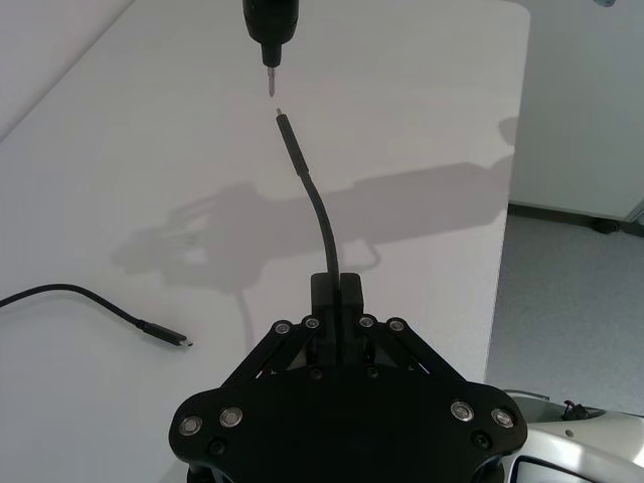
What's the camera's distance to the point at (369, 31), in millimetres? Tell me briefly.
In this image, the depth of the point at (369, 31) is roughly 493 millimetres.
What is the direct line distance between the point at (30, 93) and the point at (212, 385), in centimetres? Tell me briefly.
The distance from the point at (30, 93) to the point at (212, 385) is 43.6 centimetres.
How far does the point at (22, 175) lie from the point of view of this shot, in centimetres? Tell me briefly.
From the viewpoint of this photo, the point at (22, 175) is 35.7 centimetres away.
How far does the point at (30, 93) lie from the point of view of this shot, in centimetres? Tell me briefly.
The estimated depth of the point at (30, 93) from the camera is 46.1 centimetres.
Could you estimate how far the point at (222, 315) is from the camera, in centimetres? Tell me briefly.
From the viewpoint of this photo, the point at (222, 315) is 27.9 centimetres away.
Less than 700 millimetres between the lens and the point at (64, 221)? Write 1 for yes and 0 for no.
1
